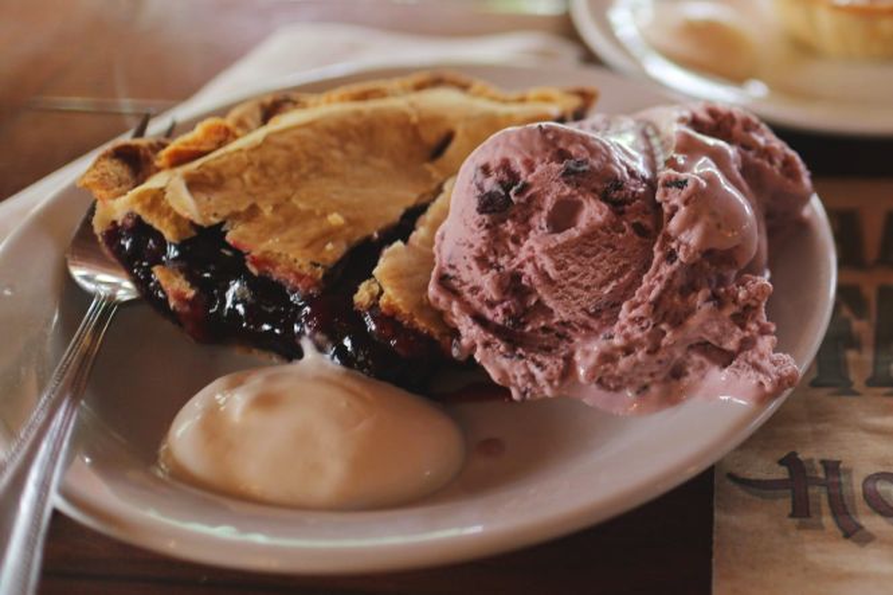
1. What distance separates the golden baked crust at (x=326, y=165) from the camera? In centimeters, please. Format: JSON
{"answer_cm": 31.0}
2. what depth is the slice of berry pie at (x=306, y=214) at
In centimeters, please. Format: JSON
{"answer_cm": 29.9}
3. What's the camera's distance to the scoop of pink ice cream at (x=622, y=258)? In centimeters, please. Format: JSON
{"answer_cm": 26.5}
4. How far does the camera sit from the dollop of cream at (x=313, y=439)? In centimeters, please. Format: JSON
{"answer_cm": 25.5}
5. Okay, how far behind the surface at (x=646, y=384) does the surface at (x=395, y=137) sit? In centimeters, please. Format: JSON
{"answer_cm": 5.7}
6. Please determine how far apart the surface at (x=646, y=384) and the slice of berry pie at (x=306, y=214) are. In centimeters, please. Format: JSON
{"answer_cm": 8.9}
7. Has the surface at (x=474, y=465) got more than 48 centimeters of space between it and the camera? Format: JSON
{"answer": false}
